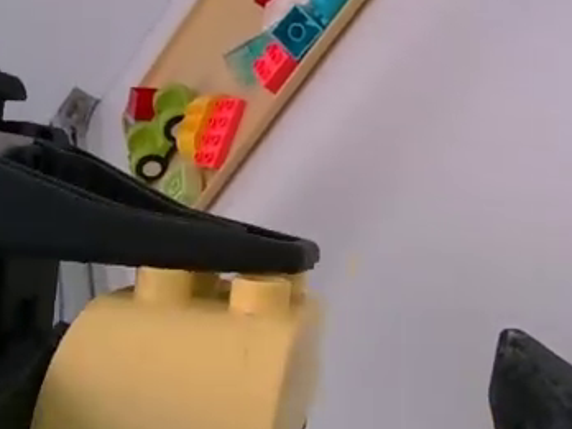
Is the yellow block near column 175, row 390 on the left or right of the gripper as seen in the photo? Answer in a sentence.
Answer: The yellow block near column 175, row 390 lies to the gripper's left.
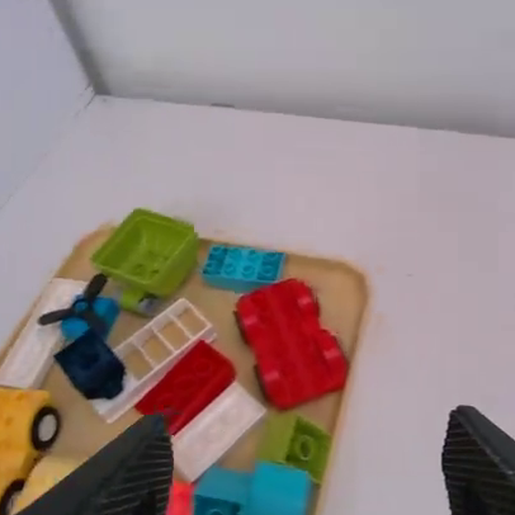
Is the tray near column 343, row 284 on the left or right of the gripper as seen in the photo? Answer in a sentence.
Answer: The tray near column 343, row 284 lies to the gripper's right.
